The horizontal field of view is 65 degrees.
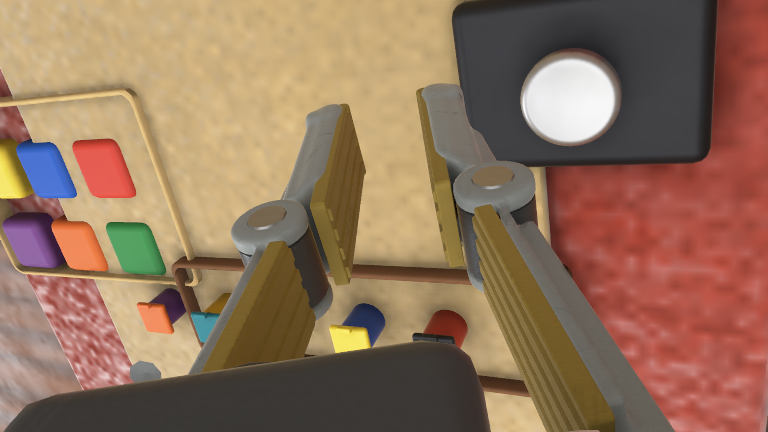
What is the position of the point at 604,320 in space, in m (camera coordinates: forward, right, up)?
(0.374, 0.137, -0.065)

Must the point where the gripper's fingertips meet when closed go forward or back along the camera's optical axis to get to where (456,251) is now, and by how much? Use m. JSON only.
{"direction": "back", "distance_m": 0.032}

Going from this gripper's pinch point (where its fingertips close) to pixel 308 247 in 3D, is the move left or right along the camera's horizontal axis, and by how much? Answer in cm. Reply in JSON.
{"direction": "left", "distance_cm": 1.8}

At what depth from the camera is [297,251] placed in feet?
0.423

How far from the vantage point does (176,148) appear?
1.392 feet

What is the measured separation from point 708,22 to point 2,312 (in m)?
0.753

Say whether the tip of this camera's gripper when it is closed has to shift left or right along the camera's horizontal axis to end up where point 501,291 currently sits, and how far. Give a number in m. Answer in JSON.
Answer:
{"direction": "right", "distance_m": 0.020}

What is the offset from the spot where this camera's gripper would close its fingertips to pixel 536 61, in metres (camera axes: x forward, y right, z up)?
(0.122, 0.073, 0.059)

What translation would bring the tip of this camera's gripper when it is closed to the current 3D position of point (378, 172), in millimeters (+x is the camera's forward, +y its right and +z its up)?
(198, -5, 10)

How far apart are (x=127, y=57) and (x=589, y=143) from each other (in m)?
0.302

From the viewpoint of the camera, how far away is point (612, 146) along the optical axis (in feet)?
0.979

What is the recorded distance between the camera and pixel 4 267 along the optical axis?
0.651 m

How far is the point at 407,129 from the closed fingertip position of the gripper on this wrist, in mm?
181

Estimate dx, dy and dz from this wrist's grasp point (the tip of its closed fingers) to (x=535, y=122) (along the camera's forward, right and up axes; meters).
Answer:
(0.107, 0.069, 0.027)

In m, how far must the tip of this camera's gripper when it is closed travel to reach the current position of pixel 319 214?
0.044

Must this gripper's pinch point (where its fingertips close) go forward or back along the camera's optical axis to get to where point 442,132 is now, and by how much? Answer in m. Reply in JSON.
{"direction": "back", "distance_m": 0.023}

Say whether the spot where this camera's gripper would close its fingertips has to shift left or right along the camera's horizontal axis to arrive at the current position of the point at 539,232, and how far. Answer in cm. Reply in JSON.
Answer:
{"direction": "right", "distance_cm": 2.9}

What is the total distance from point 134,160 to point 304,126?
0.502 feet

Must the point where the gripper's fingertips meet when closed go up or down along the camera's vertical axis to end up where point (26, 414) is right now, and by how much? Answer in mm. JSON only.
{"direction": "down", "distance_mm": 30}

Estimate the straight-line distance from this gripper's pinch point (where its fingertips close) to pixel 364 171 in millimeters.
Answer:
19
